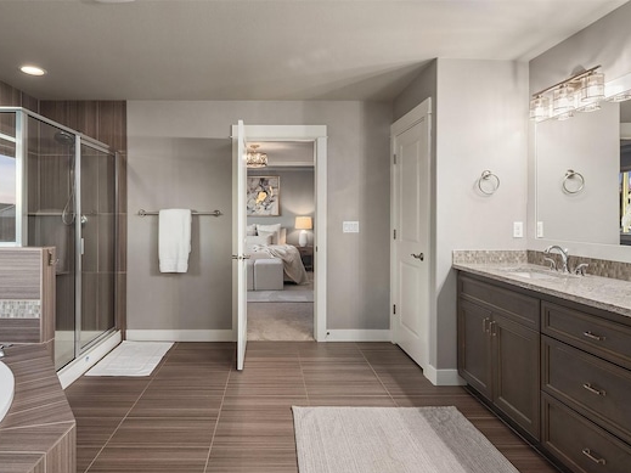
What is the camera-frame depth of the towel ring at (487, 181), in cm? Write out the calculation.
Edges: (495, 173), (480, 194)
Physical size across the line of sight ≈ 18.0 cm
Size in pixels = √((495 - 480)² + (194 - 173)²) = 26 px
Focal length ≈ 460 px
Distance from the camera = focal length × physical size / size in pixels = 460 × 18.0 / 26 = 318.5 cm
